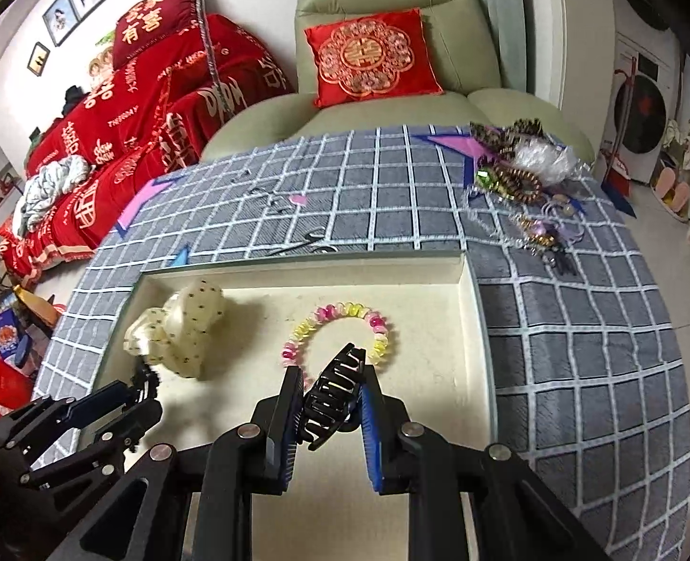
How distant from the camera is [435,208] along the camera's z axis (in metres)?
0.264

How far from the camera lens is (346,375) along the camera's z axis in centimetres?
11.6

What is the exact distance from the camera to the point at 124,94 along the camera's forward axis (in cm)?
106.5

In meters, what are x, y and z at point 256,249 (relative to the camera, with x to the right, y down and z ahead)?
(-0.084, -0.030, 0.271)

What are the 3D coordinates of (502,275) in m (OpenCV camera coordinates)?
(0.123, -0.005, 0.205)

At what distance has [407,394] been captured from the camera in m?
0.165

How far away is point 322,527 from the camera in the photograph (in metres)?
0.121

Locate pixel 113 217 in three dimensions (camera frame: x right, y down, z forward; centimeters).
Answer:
(-103.8, -31.2, 99.7)

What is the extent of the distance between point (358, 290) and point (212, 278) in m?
0.124

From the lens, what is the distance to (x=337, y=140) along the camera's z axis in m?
0.387

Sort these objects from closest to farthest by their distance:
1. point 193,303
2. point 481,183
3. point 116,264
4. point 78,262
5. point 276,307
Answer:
point 193,303 < point 276,307 < point 481,183 < point 116,264 < point 78,262

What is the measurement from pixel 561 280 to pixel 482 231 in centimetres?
8.3

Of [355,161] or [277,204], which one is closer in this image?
[277,204]

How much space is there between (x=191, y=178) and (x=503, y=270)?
0.469m

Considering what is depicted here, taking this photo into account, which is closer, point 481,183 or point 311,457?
point 311,457

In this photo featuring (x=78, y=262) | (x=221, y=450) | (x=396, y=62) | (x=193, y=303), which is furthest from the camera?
(x=78, y=262)

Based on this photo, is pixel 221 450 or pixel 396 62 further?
pixel 396 62

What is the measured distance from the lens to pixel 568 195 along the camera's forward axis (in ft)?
0.812

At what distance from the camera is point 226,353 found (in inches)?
7.93

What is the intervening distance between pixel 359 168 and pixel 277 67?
1.380 metres

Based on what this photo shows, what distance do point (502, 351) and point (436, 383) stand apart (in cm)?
5.2

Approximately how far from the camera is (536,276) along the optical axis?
19.7 centimetres

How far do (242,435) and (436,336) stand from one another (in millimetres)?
147
